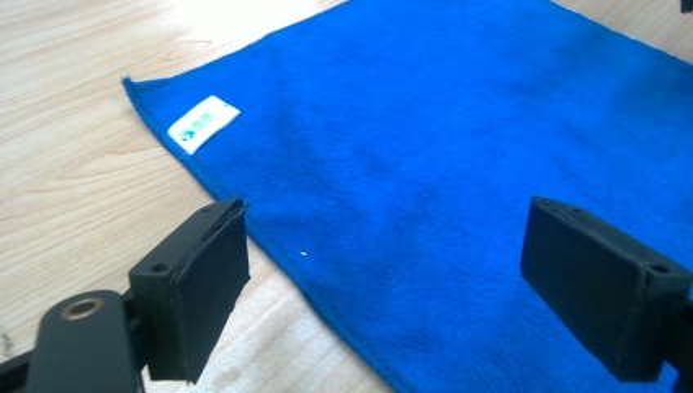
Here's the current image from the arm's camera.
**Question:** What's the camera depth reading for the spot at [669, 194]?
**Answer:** about 18.4 cm

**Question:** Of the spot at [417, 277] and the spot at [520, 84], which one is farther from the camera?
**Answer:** the spot at [520, 84]

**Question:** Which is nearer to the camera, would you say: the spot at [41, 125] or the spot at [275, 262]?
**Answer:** the spot at [275, 262]

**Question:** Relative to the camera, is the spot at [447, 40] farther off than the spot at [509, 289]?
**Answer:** yep

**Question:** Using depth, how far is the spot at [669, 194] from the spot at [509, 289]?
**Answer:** about 11.3 cm

